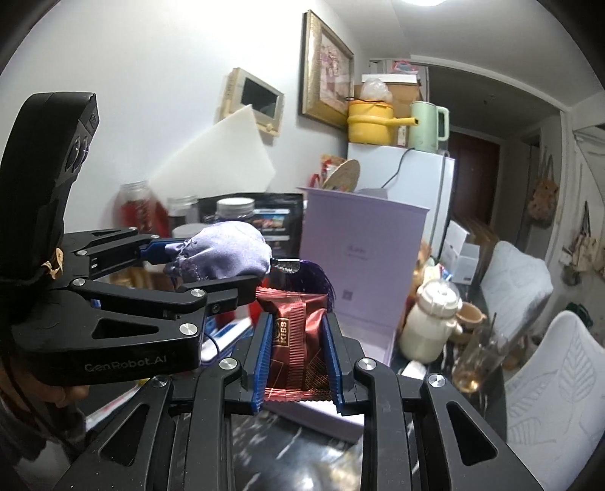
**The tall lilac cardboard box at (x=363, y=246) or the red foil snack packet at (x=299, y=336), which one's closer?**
red foil snack packet

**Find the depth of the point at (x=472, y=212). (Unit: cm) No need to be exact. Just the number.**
286

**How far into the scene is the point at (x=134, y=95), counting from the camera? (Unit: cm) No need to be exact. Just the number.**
28

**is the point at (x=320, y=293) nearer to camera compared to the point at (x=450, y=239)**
Yes.

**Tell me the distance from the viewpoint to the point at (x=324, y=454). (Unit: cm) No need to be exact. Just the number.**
23

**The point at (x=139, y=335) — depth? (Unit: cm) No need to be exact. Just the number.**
7

